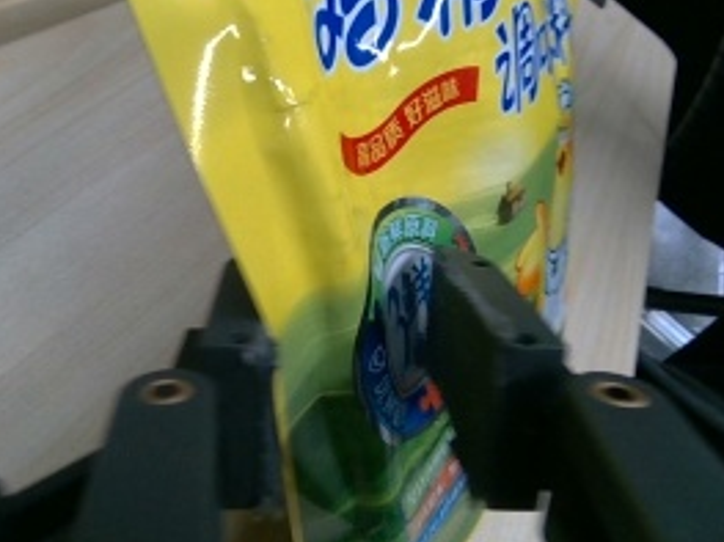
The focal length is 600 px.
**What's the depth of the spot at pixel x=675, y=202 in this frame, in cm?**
148.5 centimetres

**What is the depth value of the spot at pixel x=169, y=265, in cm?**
16.3 centimetres

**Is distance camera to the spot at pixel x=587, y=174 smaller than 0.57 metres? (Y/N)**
Y

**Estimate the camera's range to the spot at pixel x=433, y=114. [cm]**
10.1 centimetres

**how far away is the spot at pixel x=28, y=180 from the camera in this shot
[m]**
0.152 metres

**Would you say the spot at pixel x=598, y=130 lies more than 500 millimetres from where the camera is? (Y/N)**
N

